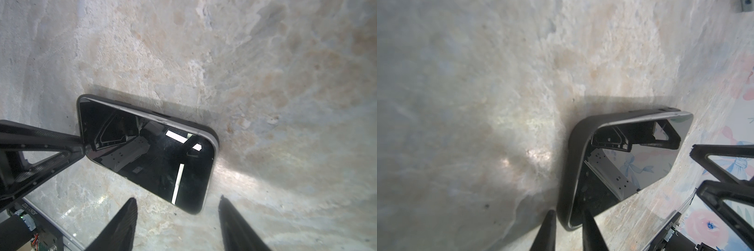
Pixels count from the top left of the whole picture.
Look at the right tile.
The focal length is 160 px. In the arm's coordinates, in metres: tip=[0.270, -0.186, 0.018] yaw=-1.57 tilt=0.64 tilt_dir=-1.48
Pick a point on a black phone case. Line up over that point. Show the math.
Black phone case: at (568, 169)
Where the gripper would land: (567, 218)
Error right in the picture ≈ 0.004 m
Error up in the picture ≈ 0.029 m
Picture right, in the arm's axes = (cos(yaw), sin(yaw)) = (cos(-1.57), sin(-1.57)) = (0.001, -1.000)
Picture up, in the arm's axes = (-sin(yaw), cos(yaw)) = (1.000, 0.001)
Move = error right × picture right + error up × picture up = 0.004 × (0.001, -1.000) + 0.029 × (1.000, 0.001) = (0.029, -0.004) m
Goal = tip + move = (0.270, -0.186) + (0.029, -0.004) = (0.299, -0.190) m
Length of the move = √(0.029² + (-0.004)²) = 0.029 m
Lined up before the move (within 0.02 m)? 0.029 ≥ 0.02, so no
